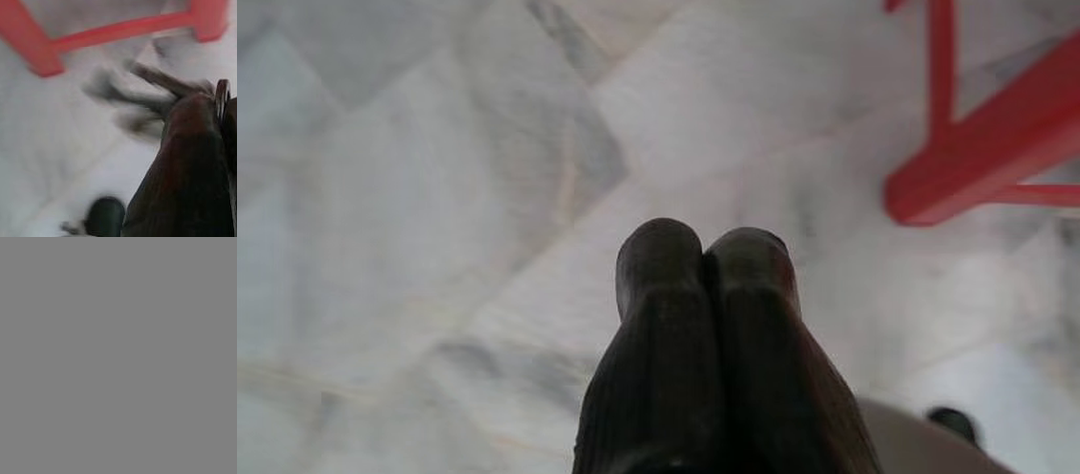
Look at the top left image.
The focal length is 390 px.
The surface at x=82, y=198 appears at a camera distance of 0.663 m.
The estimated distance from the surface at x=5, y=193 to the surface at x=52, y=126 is 0.131 m.
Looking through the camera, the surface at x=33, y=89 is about 0.680 m away.
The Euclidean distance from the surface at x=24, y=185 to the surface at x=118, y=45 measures 0.279 m.
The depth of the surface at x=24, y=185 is 0.677 m.
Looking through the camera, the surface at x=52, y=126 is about 0.674 m away.
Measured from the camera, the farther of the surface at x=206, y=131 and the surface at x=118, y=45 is the surface at x=118, y=45.
